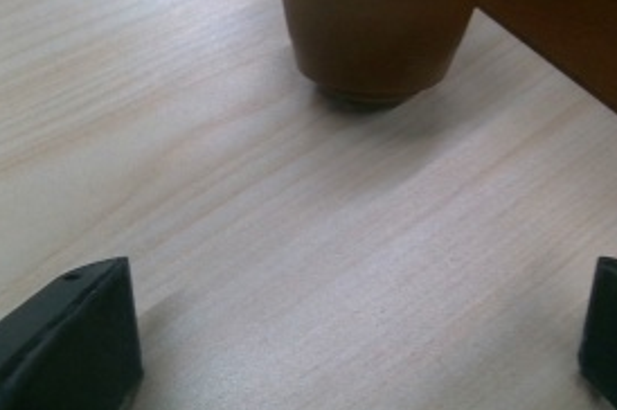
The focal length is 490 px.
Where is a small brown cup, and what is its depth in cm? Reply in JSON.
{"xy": [377, 28], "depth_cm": 10.0}
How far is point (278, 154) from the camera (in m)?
0.12
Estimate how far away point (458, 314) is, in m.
0.11
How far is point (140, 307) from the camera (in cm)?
10.6
